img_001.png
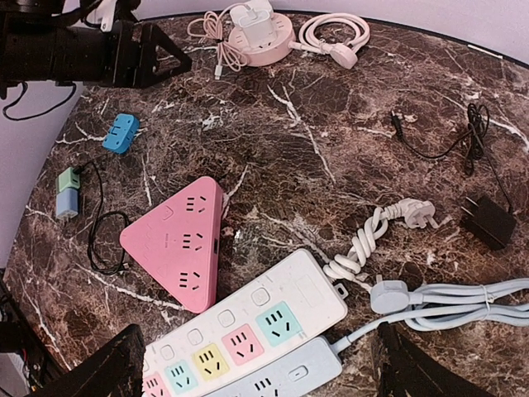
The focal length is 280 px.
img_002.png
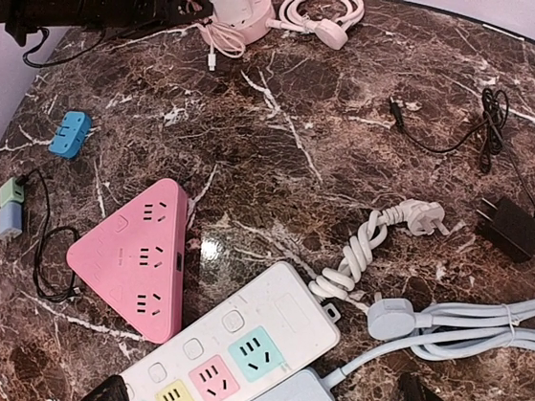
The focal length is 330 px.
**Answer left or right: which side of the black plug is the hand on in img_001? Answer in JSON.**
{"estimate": "left"}

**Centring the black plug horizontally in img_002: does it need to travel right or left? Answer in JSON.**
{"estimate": "left"}

